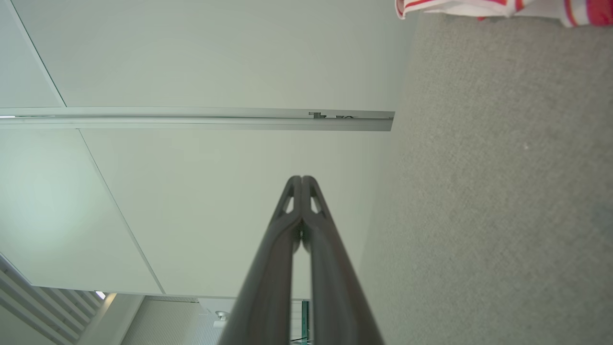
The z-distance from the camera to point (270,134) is 73.6 cm.
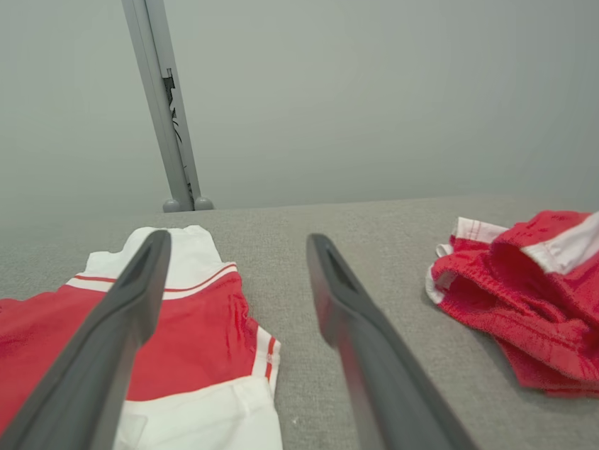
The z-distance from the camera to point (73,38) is 54.0 cm.
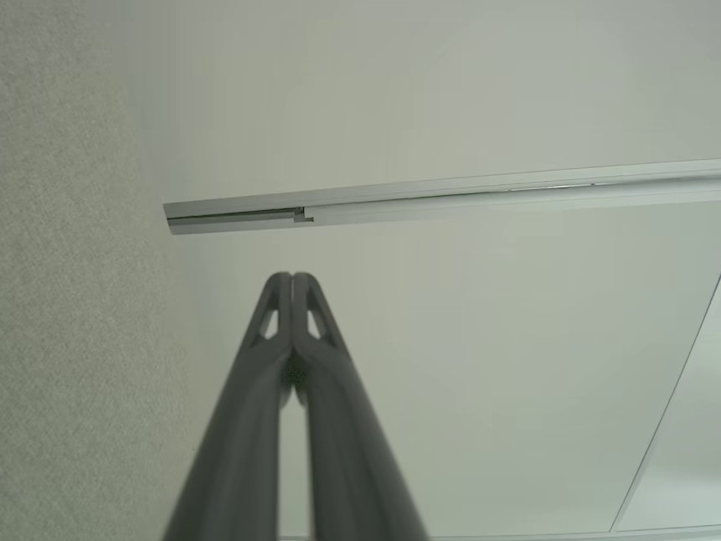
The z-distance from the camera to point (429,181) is 69.9 cm.
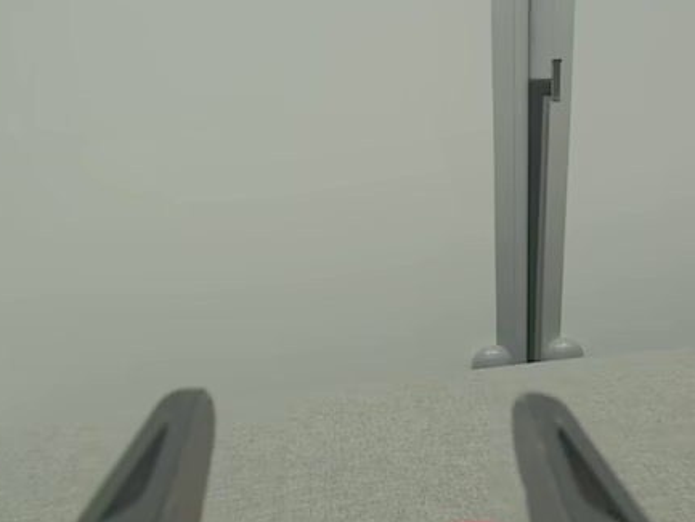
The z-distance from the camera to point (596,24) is 67.0 cm.
